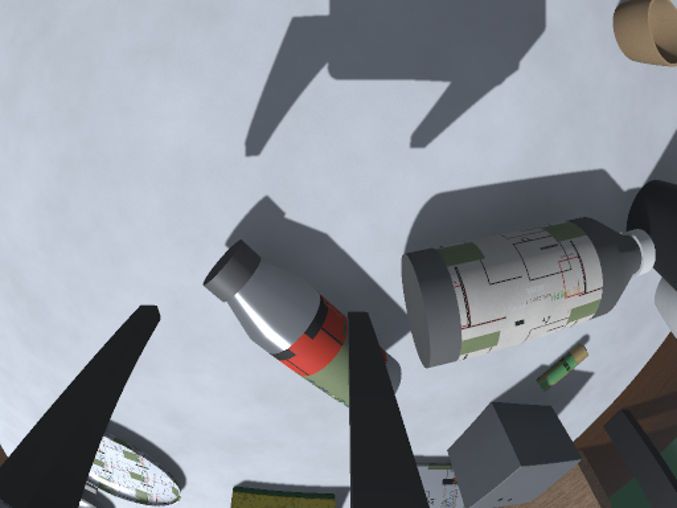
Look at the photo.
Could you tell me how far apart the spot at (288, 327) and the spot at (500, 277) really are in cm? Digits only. 10.1
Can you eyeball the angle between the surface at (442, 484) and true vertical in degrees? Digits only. 42
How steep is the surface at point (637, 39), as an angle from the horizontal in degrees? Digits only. 88
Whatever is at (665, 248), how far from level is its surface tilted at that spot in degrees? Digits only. 83
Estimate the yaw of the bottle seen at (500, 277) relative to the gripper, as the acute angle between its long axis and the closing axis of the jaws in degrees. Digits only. 11
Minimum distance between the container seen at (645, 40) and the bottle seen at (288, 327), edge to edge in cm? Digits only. 24.0
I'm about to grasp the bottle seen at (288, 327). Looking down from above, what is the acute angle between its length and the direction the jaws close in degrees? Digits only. 48
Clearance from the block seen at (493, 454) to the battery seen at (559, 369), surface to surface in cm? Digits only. 2.8
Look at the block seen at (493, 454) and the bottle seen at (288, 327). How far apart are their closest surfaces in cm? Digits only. 12.1
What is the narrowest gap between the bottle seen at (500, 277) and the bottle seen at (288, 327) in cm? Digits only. 1.8
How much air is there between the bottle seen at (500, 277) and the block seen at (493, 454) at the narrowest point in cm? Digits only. 11.1
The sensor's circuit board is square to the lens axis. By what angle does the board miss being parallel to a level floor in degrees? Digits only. 26
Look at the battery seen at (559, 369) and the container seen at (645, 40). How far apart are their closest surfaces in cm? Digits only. 22.0
